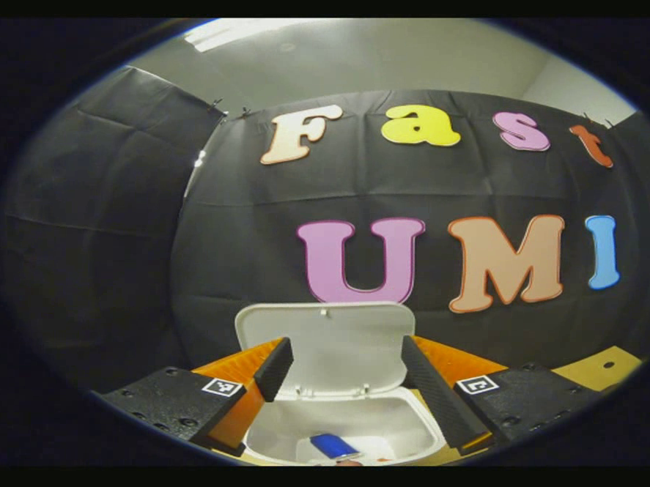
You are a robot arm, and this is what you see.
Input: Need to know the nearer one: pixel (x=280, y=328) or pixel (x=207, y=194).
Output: It looks like pixel (x=280, y=328) is nearer.
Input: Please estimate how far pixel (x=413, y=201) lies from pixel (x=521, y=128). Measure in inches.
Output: Close to 20.0 inches.
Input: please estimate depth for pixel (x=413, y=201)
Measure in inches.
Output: I'd say 20.8 inches.
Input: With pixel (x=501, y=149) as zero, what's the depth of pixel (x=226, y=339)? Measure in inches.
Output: Pixel (x=226, y=339) is farther by 7.4 inches.
